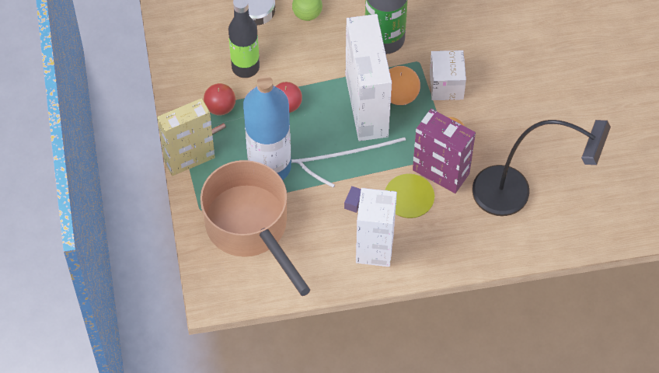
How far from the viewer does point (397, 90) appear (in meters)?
3.475

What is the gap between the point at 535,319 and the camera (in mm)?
4015

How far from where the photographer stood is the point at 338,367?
3952mm

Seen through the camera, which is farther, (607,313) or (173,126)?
(607,313)

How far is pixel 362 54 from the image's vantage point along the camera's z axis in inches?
131.80

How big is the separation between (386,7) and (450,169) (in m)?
0.367

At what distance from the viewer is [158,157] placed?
166.89 inches

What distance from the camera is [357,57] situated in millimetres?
3343

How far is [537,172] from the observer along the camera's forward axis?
3453 mm

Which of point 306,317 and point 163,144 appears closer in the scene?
point 163,144

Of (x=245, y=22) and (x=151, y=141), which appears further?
(x=151, y=141)

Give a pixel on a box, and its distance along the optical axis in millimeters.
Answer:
[367, 77], 3320 millimeters

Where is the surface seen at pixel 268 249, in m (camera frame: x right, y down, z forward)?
(-0.122, 0.126, 3.360)

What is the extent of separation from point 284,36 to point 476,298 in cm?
85.5

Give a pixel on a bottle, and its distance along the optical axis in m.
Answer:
[268, 127], 3.248 m

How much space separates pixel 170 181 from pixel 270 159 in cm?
22.9

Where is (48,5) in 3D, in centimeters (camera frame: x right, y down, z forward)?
(-53.4, -34.4, 319.9)

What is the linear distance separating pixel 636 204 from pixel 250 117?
81.3cm

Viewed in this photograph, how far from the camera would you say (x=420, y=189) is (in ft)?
11.246
